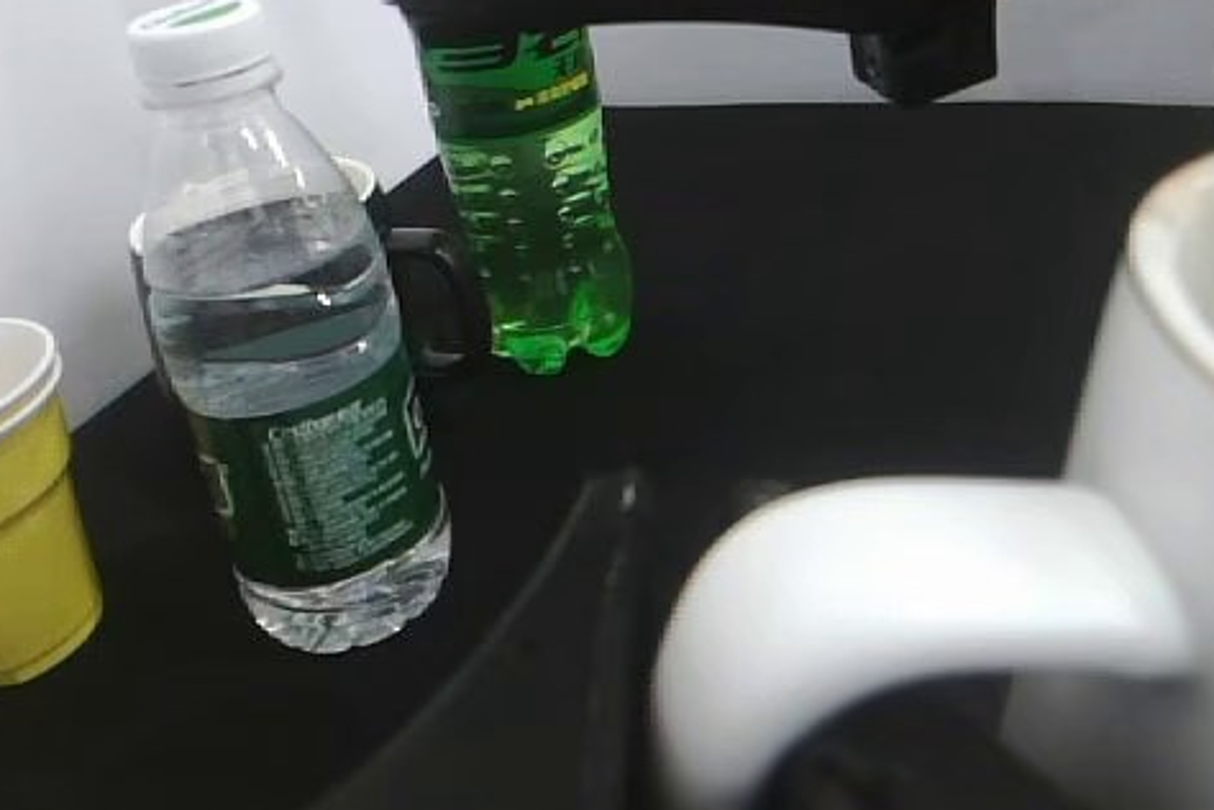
Q: how long is the bottle near x=275, y=301 actually, not in the image
In mm, please. Leave out the unit.
A: 176
Q: Tell me if the bottle near x=275, y=301 would slide into a 90 millimeters opening without touching the sides. (yes/no)
A: yes
